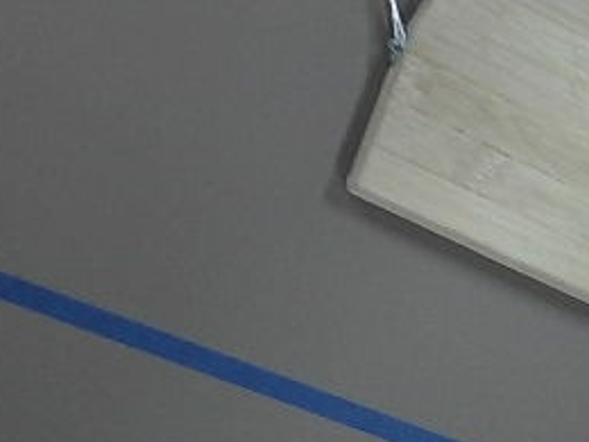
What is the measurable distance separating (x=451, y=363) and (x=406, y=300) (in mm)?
35

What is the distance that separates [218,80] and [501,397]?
0.19 m

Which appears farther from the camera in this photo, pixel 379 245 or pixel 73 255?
pixel 379 245

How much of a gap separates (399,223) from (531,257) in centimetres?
6.0

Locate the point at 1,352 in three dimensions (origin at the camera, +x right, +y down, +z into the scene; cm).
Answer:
(-11.4, 5.1, 41.9)

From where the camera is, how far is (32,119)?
1.407 ft

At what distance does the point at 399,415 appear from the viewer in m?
0.46

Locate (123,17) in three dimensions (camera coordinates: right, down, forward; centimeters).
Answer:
(-7.2, -8.6, 44.1)

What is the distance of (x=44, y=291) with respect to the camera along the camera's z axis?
1.394 feet

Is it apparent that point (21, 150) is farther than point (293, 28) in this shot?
No

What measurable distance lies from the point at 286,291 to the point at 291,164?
0.06m

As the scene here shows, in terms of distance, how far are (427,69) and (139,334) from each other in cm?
16.7

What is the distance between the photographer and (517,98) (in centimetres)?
46.8

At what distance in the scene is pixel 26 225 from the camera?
42.5 centimetres

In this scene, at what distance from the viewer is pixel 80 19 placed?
0.44 metres

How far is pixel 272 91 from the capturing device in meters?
0.46

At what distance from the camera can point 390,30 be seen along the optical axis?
0.47 metres

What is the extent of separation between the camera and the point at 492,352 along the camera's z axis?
47.2cm

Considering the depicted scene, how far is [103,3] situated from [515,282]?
0.22m

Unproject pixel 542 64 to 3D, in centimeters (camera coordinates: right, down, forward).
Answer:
(11.3, -7.1, 47.2)

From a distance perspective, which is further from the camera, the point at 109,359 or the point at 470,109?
the point at 470,109
